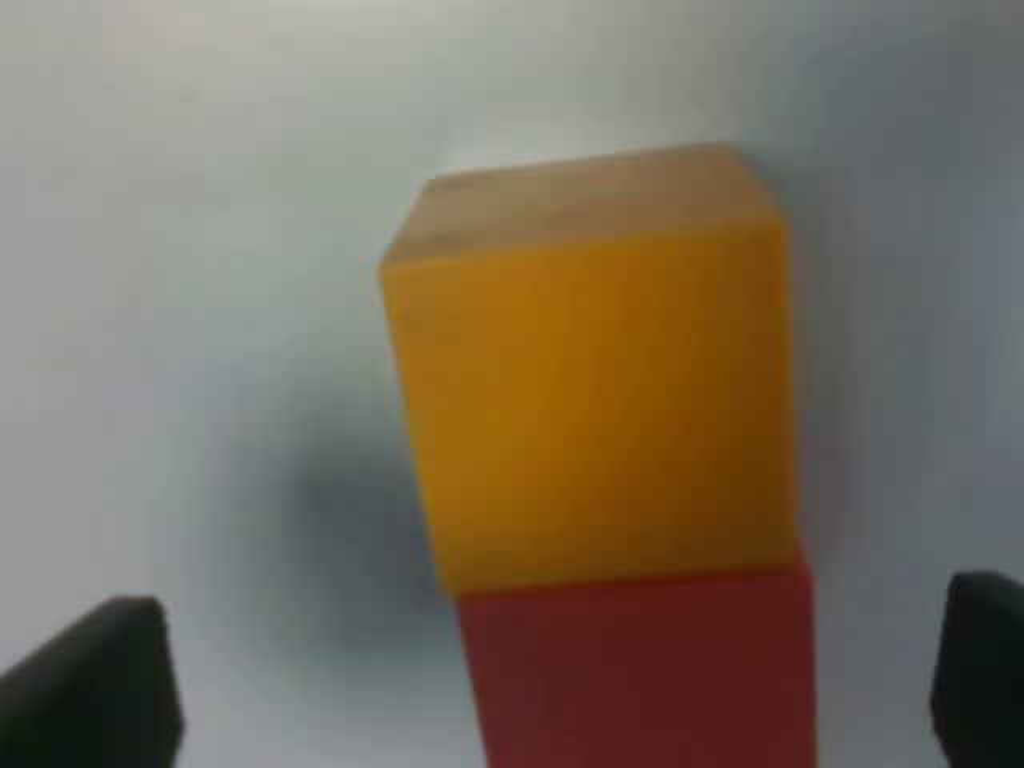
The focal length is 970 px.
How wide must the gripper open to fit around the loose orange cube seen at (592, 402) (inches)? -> 1.6 in, roughly.
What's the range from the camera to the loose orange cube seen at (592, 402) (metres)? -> Approximately 0.106 m.
